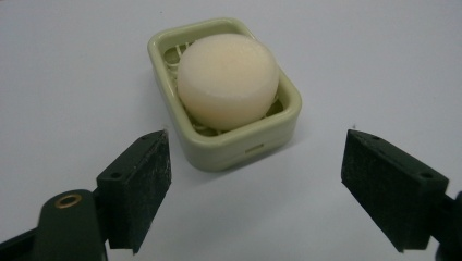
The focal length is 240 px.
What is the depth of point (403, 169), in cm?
6.8
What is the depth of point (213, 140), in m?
0.142
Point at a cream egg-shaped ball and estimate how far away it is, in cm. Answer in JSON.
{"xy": [228, 67], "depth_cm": 15.0}
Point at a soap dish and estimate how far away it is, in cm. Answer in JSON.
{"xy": [216, 149], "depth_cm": 14.4}
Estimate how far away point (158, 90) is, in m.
0.205
